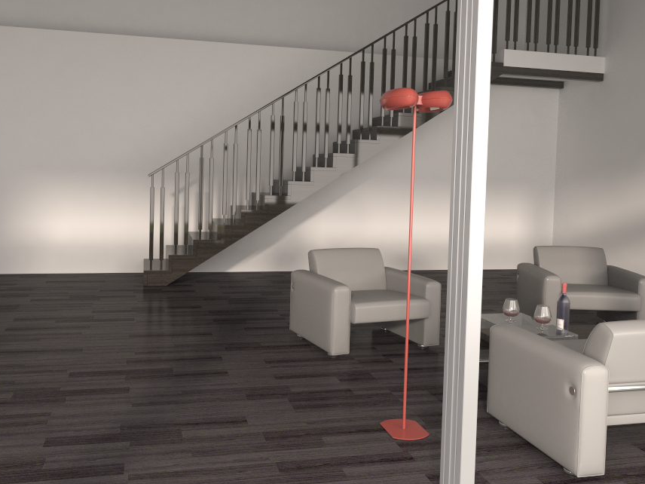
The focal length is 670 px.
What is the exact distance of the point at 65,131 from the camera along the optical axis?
8.15 metres

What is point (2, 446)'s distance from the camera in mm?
3254

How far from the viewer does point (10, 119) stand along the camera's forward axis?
798cm

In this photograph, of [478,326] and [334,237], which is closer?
[478,326]

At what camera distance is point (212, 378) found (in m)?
4.39

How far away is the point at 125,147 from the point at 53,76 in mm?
1205

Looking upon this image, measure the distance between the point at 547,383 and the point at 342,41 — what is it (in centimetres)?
769

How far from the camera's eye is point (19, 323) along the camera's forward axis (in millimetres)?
5710

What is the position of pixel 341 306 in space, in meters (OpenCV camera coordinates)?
(0.14, 0.47, 4.89)

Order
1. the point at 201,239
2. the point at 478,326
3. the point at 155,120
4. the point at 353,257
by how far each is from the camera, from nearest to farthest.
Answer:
the point at 478,326 < the point at 353,257 < the point at 201,239 < the point at 155,120

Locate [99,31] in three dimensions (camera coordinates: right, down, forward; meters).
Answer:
(-3.08, -2.91, 9.05)

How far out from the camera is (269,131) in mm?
8803

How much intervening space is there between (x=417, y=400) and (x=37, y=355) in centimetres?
269

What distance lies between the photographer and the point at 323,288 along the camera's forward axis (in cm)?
500

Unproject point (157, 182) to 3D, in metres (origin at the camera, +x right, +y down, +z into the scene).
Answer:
(-2.12, -0.77, 8.51)

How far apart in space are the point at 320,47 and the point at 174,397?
7051mm

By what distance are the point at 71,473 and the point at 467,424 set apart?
1780 mm

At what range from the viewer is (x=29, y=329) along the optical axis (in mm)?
5515

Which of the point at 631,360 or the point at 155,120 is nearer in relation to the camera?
the point at 631,360

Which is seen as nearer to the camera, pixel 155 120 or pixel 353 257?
pixel 353 257

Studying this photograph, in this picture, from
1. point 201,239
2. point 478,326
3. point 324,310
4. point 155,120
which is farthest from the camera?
point 155,120

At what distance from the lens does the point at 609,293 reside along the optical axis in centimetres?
568

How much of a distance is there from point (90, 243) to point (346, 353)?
181 inches
